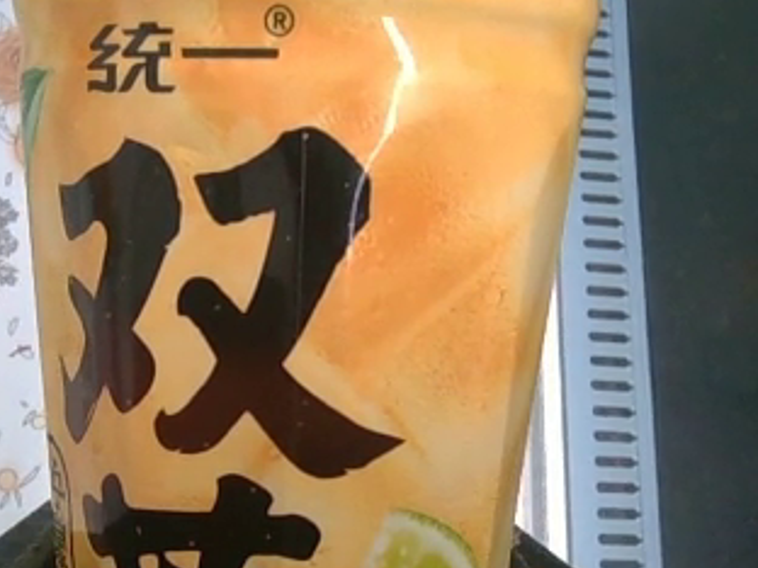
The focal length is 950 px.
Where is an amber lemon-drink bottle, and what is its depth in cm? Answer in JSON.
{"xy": [307, 25], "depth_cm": 7.4}
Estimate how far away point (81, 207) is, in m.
0.084
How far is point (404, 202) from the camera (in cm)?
7.9
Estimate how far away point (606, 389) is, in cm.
41.4
